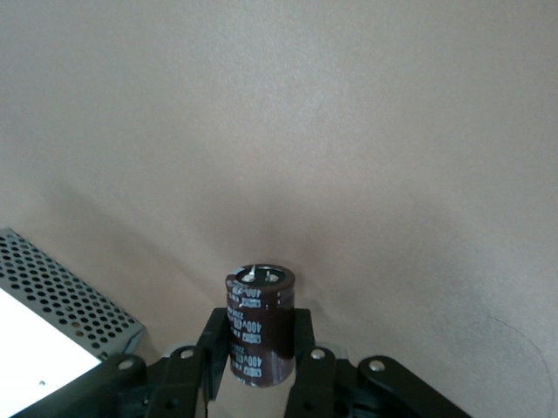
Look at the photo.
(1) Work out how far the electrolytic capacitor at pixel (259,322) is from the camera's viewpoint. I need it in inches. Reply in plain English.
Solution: The electrolytic capacitor at pixel (259,322) sits about 5.4 inches away.
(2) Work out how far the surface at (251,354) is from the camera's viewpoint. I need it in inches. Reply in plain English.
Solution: The surface at (251,354) sits about 5.5 inches away.
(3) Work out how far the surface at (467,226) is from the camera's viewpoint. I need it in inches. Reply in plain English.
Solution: The surface at (467,226) sits about 6.5 inches away.
